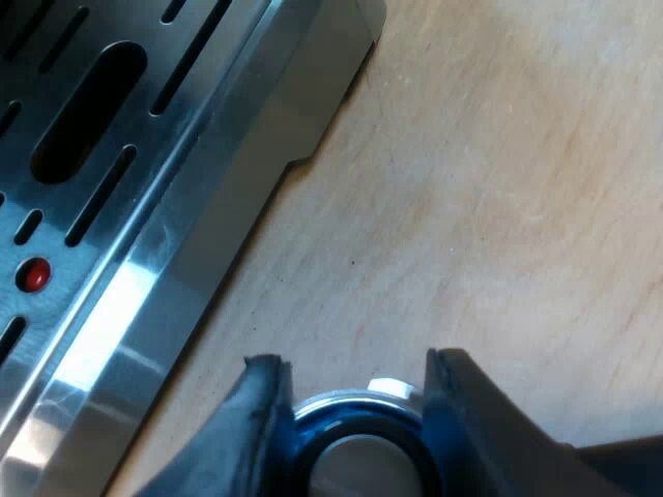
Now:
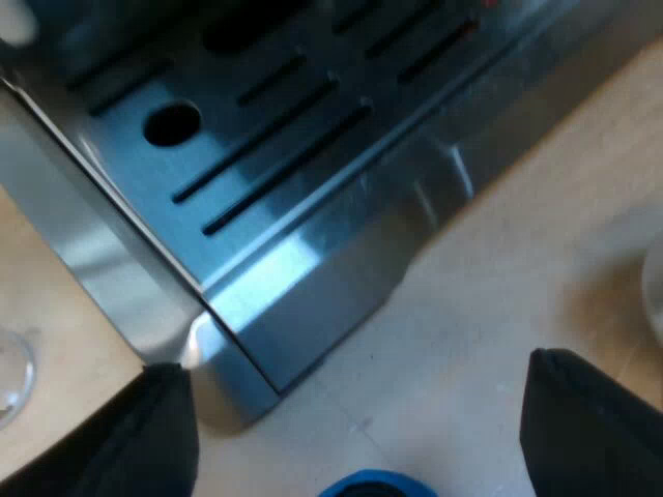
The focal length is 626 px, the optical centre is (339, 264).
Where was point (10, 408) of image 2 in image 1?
out of view
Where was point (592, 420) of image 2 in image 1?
on the gripper
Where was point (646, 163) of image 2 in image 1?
[303, 330]
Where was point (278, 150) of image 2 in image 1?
out of view
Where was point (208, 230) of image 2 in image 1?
out of view
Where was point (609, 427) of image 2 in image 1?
on the gripper
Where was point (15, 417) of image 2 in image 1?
out of view
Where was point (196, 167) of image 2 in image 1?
out of view
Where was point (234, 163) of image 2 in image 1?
out of view
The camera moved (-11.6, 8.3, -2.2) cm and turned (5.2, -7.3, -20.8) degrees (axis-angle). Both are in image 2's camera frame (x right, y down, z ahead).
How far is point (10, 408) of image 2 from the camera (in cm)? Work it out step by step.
Same point in image 1: out of view, so can't triangulate
Depth by eye ≈ 22.4 cm
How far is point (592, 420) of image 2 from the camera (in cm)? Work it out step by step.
Same point in image 1: it moves with the camera, so can't triangulate
Depth by eye ≈ 9.1 cm
